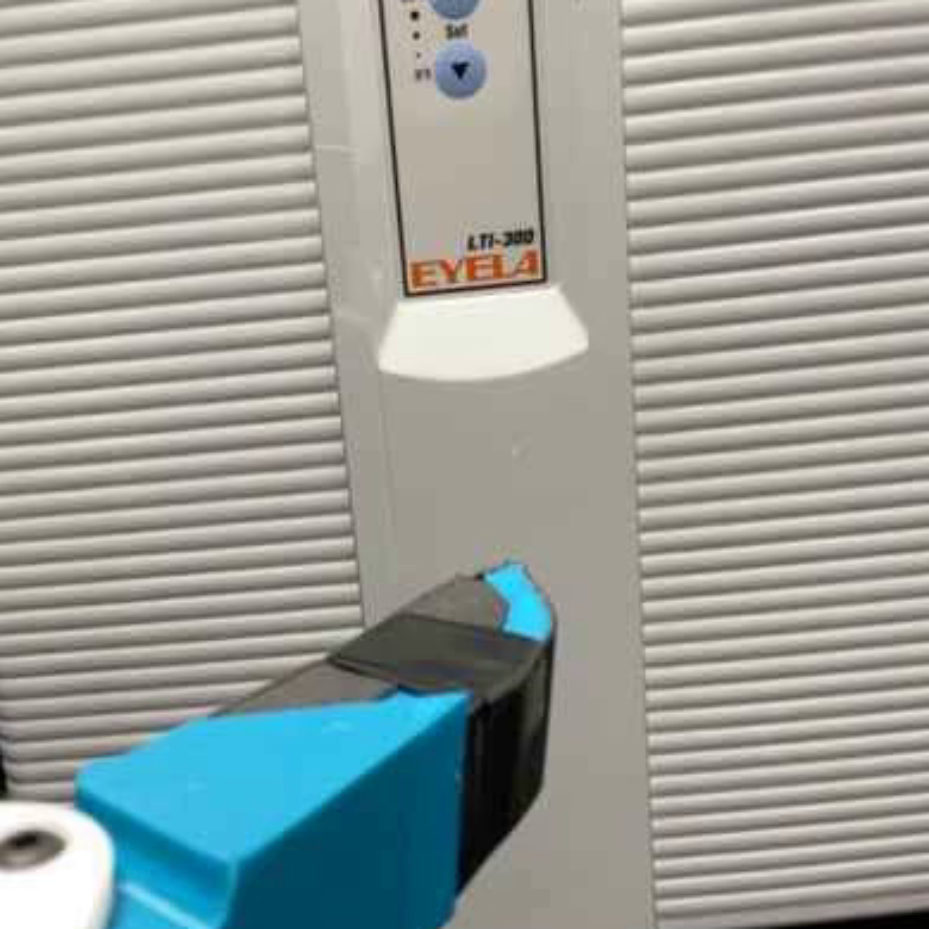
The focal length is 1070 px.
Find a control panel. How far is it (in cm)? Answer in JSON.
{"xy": [465, 184], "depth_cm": 29.6}
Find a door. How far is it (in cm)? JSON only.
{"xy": [837, 449], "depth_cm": 30.8}
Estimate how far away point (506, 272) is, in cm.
30.1
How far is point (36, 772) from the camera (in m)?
0.34
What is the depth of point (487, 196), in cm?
29.7
